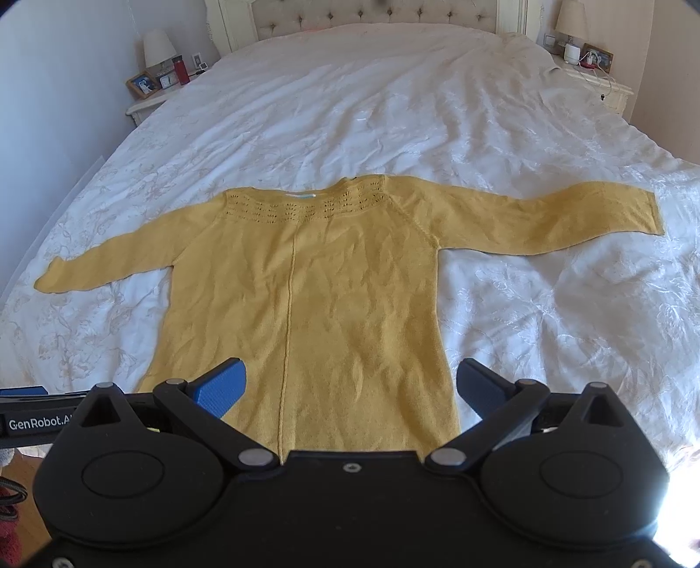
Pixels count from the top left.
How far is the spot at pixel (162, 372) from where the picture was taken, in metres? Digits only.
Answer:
0.365
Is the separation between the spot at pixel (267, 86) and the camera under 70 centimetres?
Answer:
No
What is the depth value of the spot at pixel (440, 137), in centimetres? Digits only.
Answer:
62.1
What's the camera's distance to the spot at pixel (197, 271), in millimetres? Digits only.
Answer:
471
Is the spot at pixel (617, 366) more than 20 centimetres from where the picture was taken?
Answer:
Yes
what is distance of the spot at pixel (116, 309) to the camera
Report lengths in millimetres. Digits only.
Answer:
441
